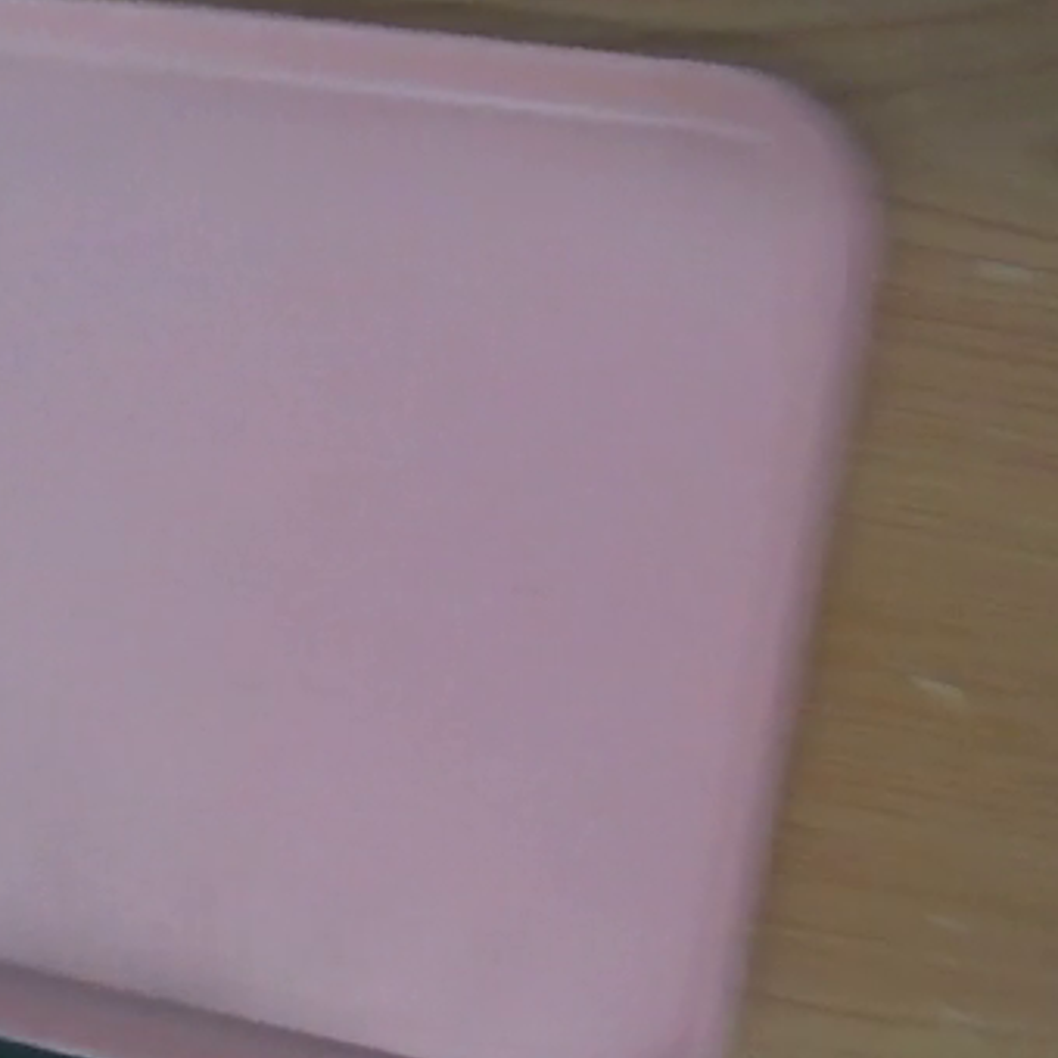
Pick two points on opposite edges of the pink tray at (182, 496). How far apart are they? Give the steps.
Physical size ~ 22.4 cm
Edges: (97, 1055), (216, 13)
Size in the image = sqrt((216 - 97)**2 + (1055 - 13)**2) = 1049 px
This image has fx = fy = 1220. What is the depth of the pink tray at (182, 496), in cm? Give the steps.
Distance from the camera = focal length * physical size / size in the image = 1220 * 22.4 / 1049 = 26.1 cm
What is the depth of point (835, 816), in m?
0.246
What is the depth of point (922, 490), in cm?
24.4
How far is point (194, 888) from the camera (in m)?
0.262
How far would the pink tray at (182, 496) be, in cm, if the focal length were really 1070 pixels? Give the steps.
Distance from the camera = focal length * physical size / size in the image = 1070 * 22.4 / 1049 = 22.8 cm
